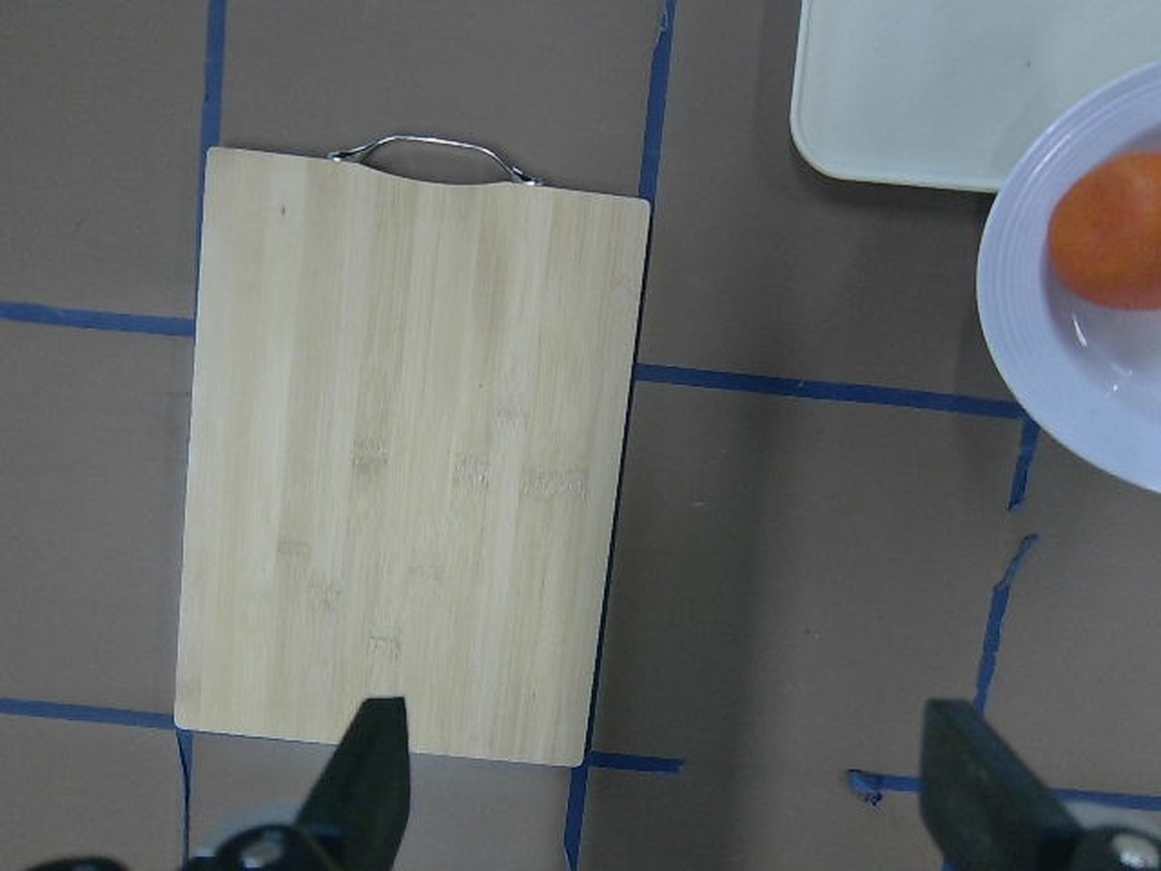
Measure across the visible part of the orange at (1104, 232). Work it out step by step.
Actual size ≈ 6.4 cm
Edges: (1104, 164), (1104, 303)
Size in pixels = 303 − 164 = 139 px
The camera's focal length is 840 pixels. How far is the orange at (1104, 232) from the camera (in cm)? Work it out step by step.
Distance from the camera = focal length × actual size ÷ size in pixels = 840 × 6.4 ÷ 139 = 38.7 cm
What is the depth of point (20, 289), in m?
0.470
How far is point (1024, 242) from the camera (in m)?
0.402
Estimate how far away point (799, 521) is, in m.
0.498
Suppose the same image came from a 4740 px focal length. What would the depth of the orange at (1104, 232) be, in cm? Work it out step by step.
Distance from the camera = focal length × actual size ÷ size in pixels = 4740 × 6.4 ÷ 139 = 218.2 cm
